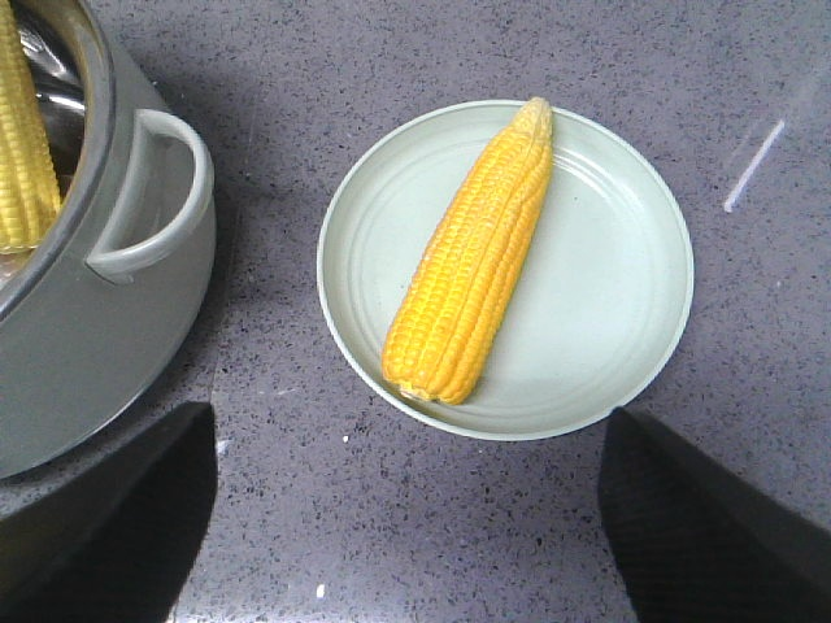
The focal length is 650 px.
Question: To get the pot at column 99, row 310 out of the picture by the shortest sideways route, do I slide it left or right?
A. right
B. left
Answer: B

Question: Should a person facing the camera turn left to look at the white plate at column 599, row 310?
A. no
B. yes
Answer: B

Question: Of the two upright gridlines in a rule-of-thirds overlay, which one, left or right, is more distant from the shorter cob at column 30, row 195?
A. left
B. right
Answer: B

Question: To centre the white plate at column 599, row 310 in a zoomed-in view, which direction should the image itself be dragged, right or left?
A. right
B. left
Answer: B

